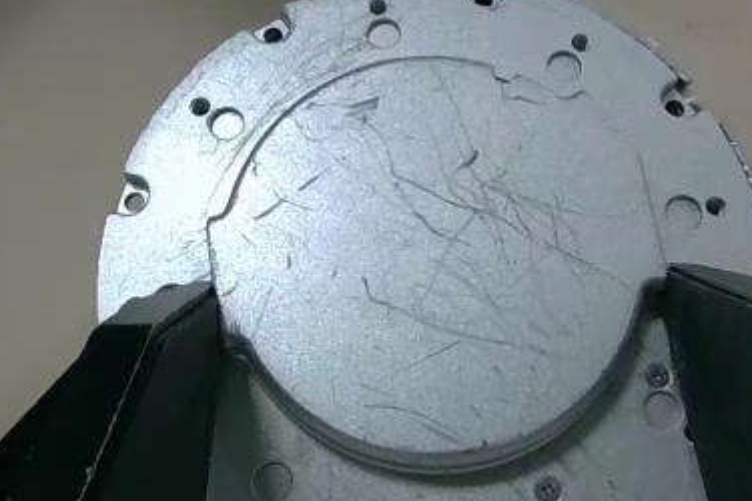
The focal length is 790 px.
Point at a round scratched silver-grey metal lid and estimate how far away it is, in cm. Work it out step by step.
Pixel: (434, 183)
Opposite edges: (119, 204), (669, 365)
Span in pixels = √((669 - 119)² + (365 - 204)²) = 573 px
Physical span ≈ 7.5 cm
Depth = focal length × physical span / span in pixels = 790 × 7.5 / 573 = 10.3 cm
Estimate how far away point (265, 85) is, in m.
0.110
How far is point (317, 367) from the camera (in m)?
0.096
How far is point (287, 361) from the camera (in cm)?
9.6
